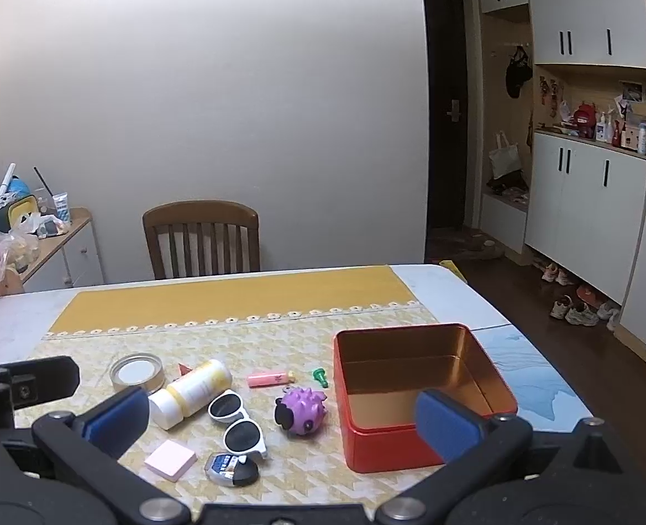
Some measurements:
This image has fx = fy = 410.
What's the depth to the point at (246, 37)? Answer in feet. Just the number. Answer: 4
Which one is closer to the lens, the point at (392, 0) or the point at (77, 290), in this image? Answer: point at (77, 290)
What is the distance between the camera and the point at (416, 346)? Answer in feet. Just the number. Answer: 2
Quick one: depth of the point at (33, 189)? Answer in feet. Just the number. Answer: 4
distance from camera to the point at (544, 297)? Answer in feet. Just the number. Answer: 8
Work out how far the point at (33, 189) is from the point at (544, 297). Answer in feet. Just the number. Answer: 9
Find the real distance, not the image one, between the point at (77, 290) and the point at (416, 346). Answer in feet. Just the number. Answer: 2
